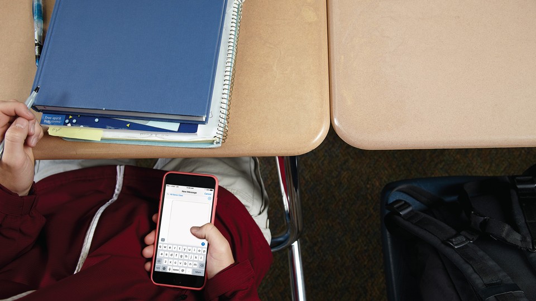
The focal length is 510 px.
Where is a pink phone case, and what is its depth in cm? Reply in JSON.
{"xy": [157, 224], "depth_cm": 59.8}
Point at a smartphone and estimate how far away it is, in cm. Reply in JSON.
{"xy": [176, 233], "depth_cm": 60.4}
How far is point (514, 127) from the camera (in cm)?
57.5
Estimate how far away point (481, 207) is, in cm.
63.1
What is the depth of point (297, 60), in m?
0.588
